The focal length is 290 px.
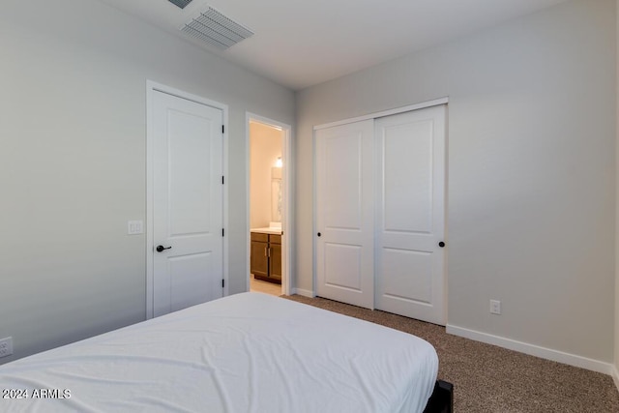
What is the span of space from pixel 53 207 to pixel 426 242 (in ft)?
10.4

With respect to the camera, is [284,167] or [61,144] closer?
[61,144]

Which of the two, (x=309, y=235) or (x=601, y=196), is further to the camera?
(x=309, y=235)

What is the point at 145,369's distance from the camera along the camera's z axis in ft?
3.62

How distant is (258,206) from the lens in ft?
18.1

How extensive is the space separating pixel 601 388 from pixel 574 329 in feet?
1.33

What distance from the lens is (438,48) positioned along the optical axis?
2.85 m

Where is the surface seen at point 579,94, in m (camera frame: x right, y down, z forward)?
(2.06, -0.85, 2.20)

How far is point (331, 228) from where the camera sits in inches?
147

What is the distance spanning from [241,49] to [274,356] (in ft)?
9.37

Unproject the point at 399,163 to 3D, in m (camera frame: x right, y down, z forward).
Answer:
(0.99, -0.47, 3.18)

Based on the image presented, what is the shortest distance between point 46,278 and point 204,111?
6.16ft

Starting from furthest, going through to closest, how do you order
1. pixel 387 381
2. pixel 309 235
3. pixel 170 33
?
pixel 309 235
pixel 170 33
pixel 387 381

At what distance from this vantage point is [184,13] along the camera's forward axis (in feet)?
7.73

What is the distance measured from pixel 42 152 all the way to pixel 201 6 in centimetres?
157

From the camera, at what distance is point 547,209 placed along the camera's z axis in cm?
231

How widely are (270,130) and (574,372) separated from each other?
16.5 feet

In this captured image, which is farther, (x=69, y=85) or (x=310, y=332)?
(x=69, y=85)

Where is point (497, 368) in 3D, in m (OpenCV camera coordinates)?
(1.41, 1.21, 2.17)

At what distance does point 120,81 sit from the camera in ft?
7.63

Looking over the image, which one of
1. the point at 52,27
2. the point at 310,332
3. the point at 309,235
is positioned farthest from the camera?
the point at 309,235

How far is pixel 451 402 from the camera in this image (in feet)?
4.26

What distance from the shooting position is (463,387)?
194cm
